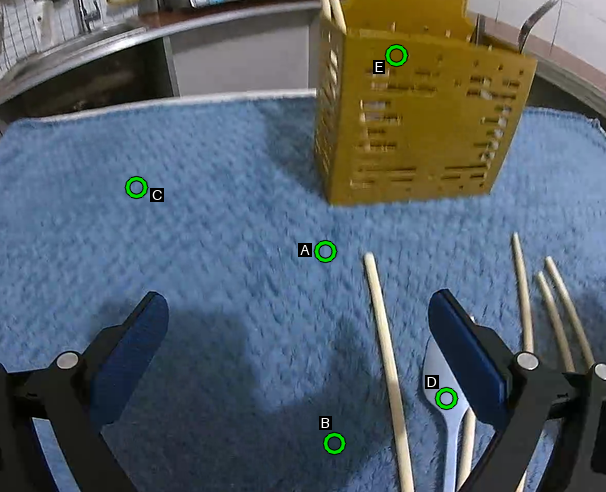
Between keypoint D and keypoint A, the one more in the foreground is keypoint D.
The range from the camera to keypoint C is 24.4 centimeters.
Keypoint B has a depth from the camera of 13.5 centimeters.
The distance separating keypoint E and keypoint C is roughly 22.5 centimeters.
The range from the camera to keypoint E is 14.7 centimeters.
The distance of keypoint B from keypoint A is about 12.0 centimeters.
